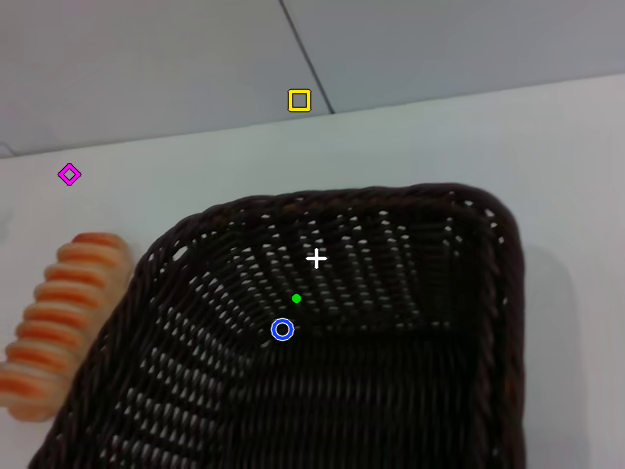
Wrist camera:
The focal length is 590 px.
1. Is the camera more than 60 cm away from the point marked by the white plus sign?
no
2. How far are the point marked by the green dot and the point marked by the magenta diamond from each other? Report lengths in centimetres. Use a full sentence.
The Euclidean distance from the point marked by the green dot to the point marked by the magenta diamond measures 34.8 cm.
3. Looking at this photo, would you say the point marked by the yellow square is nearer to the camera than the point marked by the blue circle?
no
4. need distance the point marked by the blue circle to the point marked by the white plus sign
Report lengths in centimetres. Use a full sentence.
From the point marked by the blue circle to the point marked by the white plus sign it is 8.0 cm.
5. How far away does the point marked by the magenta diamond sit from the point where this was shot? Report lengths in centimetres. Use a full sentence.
Along the camera's viewing axis, the point marked by the magenta diamond is 59.7 cm out.
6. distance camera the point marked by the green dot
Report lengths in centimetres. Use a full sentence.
The camera is separated from the point marked by the green dot by 36.1 cm.
